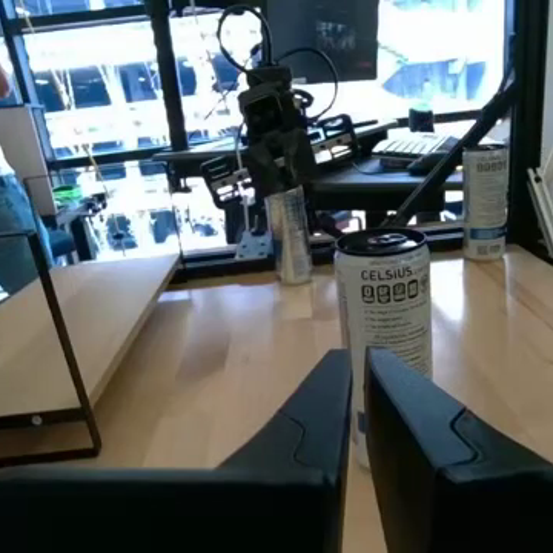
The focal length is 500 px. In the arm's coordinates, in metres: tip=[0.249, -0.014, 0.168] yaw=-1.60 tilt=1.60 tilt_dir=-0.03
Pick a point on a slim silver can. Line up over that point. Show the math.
Slim silver can: pixel (381, 254)
Going straight down, the gripper lands: below the image
Error right in the image ≈ 0.030 m
Error up in the image ≈ 0.158 m
Image right, in the arm's axes = (cos(yaw), sin(yaw)) = (cos(-1.60), sin(-1.60)) = (-0.029, -1.000)
Image up, in the arm's axes = (-sin(yaw), cos(yaw)) = (1.000, -0.029)
Move = error right * image right + error up * image up = 0.030 * (-0.029, -1.000) + 0.158 * (1.000, -0.029) = (0.157, -0.035) m
New position = tip + move = (0.249, -0.014) + (0.157, -0.035) = (0.406, -0.049) m
Length of the move = sqrt(0.157^2 + (-0.035)^2) = 0.161 m
Lined up before moving (within 0.02 m)? 0.161 >= 0.02, so no
